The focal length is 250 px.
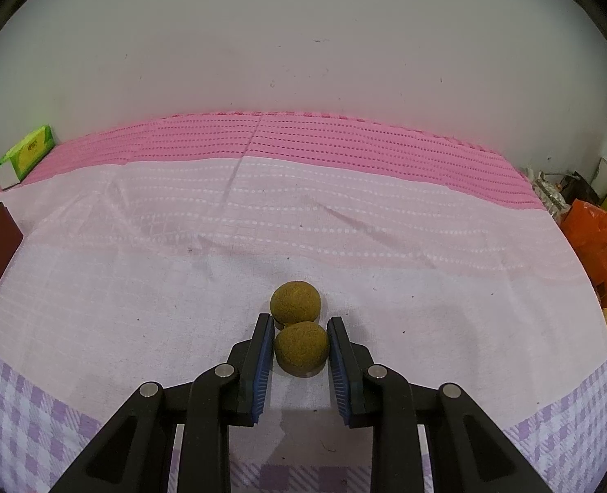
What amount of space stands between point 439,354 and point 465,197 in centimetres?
20.3

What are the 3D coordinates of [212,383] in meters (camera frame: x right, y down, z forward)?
(-0.029, 0.043, 0.067)

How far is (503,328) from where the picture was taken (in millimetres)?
135

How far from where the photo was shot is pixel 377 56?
0.274 m

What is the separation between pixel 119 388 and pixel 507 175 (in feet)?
1.709

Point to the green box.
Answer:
(25, 156)

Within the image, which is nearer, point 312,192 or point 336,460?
point 336,460

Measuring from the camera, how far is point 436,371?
115 millimetres

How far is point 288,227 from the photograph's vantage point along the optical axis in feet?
0.579

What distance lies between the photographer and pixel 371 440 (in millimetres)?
89

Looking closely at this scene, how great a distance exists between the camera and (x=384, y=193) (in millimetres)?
223

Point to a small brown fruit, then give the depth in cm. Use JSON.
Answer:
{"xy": [301, 347], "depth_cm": 10.2}

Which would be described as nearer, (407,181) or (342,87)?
(407,181)

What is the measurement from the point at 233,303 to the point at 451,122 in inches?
17.05

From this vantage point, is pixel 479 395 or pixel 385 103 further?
pixel 385 103

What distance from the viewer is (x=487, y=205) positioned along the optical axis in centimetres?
24.7

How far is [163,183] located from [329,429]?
232mm

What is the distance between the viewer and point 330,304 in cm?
13.9

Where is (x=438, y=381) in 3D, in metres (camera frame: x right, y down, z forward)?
(0.076, 0.074, 0.110)
